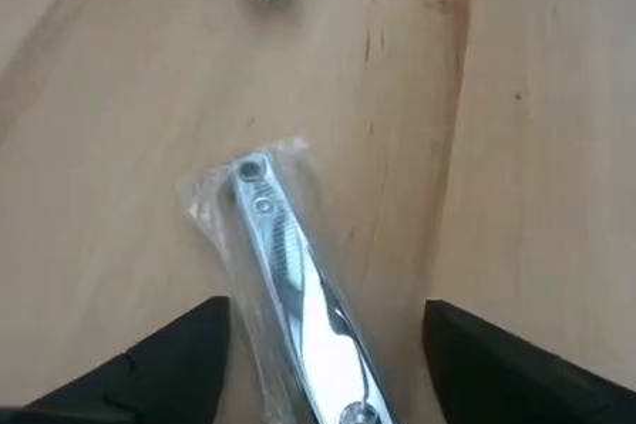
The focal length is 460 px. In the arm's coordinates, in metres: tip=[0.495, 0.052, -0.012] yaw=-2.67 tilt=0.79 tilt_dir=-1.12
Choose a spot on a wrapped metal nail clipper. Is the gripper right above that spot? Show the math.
Wrapped metal nail clipper: pixel (298, 313)
Spot straight below the gripper: (335, 316)
Error right in the image ≈ -0.009 m
Error up in the image ≈ -0.003 m
Image right, in the arm's axes = (cos(yaw), sin(yaw)) = (cos(-2.67), sin(-2.67)) = (-0.891, -0.454)
Image up, in the arm's axes = (-sin(yaw), cos(yaw)) = (0.454, -0.891)
Move = error right * image right + error up * image up = -0.009 * (-0.891, -0.454) + (-0.003) * (0.454, -0.891) = (0.007, 0.007) m
Target = tip + move = (0.495, 0.052) + (0.007, 0.007) = (0.502, 0.059) m
Length of the move = sqrt(0.007^2 + 0.007^2) = 0.010 m
Lined up (within 0.02 m)? 0.010 < 0.02, so yes
